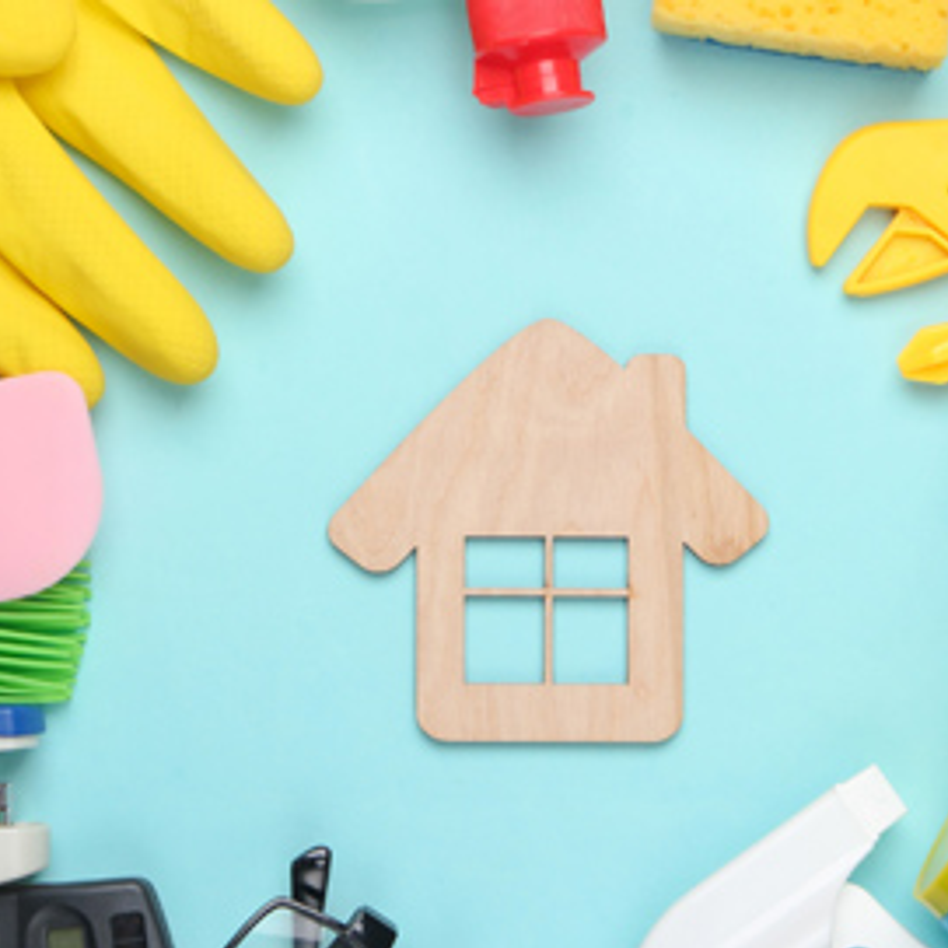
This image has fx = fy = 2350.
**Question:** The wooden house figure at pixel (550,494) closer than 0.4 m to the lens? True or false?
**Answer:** False

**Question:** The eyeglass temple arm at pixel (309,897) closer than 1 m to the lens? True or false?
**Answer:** True

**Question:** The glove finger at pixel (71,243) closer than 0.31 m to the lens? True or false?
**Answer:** False

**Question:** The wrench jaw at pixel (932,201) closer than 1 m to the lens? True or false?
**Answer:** True

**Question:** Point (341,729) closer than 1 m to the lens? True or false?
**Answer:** True

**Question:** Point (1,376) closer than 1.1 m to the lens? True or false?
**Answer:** True

